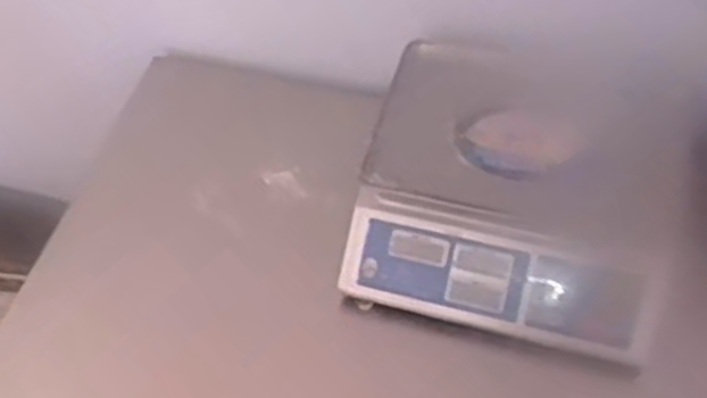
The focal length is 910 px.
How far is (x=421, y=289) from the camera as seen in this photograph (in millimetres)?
994

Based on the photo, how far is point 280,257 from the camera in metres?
1.086

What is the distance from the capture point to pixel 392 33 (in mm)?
1249

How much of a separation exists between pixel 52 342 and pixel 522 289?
1.787 ft

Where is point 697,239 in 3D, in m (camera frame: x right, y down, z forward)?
(0.365, 0.043, 0.983)

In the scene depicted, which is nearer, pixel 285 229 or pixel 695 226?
pixel 695 226

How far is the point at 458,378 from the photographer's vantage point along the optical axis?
1.018 meters

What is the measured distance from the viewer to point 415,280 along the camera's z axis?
99.3cm

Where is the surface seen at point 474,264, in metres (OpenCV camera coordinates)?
(0.130, 0.071, 0.987)

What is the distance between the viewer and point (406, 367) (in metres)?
1.028

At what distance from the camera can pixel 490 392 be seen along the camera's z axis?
101.2 centimetres

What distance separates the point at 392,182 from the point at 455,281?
127mm

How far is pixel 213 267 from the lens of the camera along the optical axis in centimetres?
108.8

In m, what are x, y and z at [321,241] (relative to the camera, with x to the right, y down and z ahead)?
(-0.039, 0.052, 1.094)

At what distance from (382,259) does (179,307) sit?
0.852ft

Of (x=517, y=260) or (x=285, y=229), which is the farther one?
(x=285, y=229)

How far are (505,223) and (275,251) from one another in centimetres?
27.9

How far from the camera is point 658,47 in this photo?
3.380 ft

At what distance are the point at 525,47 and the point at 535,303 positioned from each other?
1.124 ft

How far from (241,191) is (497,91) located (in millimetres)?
332
